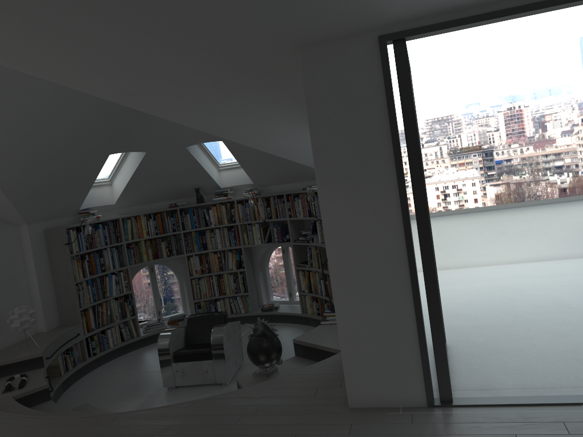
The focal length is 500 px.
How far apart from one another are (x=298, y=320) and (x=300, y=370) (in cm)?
362

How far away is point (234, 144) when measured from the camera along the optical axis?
7.14m

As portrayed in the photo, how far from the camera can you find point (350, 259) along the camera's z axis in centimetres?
334

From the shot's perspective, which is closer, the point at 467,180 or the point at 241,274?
the point at 241,274

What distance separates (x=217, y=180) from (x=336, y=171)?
5158 mm

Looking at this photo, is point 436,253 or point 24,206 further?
point 436,253

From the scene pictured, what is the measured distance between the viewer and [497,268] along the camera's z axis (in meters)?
6.66

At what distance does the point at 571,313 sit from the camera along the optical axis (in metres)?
4.60

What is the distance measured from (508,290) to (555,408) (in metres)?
2.69

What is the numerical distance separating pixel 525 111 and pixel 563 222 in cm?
1253

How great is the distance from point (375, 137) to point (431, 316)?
1.21m

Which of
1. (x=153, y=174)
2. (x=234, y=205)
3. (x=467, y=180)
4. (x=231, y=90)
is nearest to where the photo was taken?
(x=231, y=90)

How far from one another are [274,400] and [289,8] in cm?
271

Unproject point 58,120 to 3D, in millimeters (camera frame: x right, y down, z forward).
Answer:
(-2392, -846, 5178)

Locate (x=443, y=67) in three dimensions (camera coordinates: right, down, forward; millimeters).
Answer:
(5706, -5075, 18907)

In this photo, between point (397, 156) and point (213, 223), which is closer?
point (397, 156)

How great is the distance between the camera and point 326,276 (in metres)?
7.12

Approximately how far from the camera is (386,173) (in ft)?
10.6

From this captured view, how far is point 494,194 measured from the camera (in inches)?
733

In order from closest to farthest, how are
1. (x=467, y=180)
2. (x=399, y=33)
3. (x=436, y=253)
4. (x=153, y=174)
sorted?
(x=399, y=33)
(x=436, y=253)
(x=153, y=174)
(x=467, y=180)

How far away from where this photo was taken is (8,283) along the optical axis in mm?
6462

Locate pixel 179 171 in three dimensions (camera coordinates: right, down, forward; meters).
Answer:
(-1.73, -0.49, 7.76)

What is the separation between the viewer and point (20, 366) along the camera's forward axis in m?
5.77
